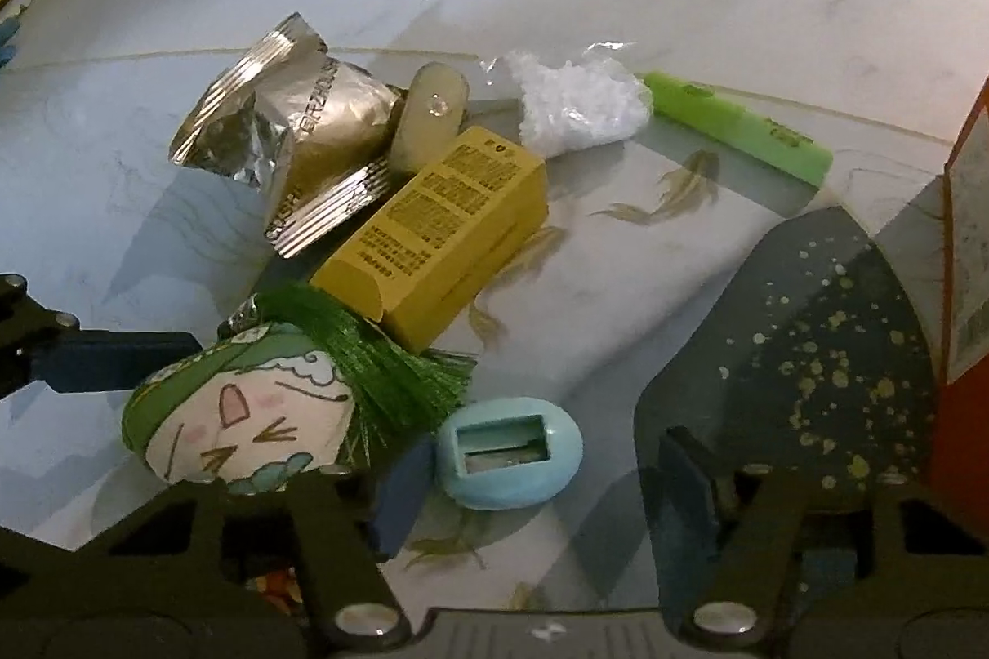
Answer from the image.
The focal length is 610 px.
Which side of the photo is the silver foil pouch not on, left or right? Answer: right
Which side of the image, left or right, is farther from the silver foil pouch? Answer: right
